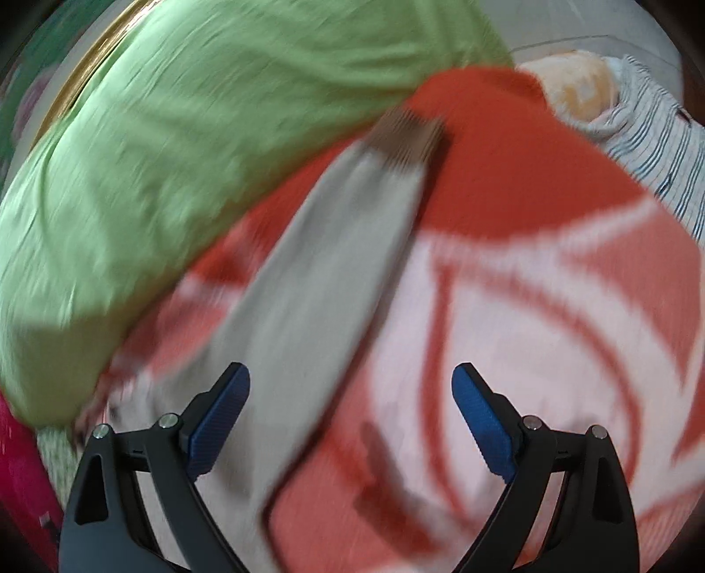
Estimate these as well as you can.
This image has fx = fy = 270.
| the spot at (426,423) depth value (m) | 0.168 |
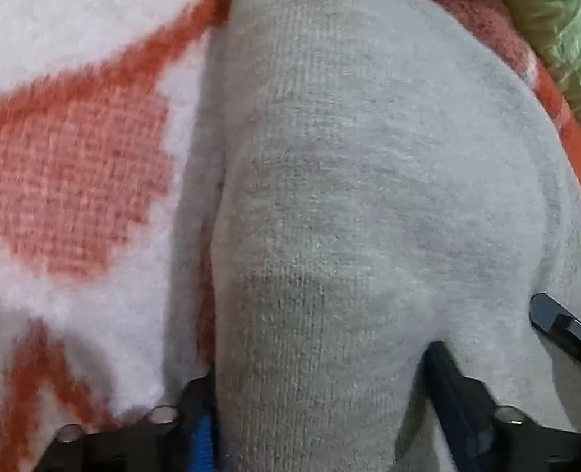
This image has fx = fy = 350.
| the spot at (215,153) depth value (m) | 0.111 |
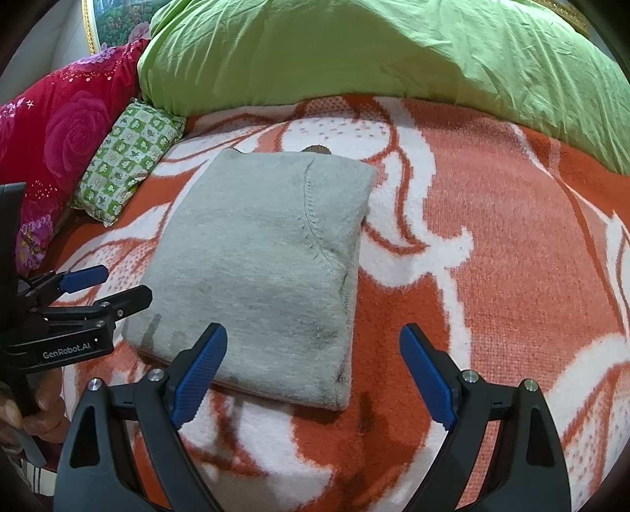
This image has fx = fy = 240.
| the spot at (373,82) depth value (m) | 0.317 |
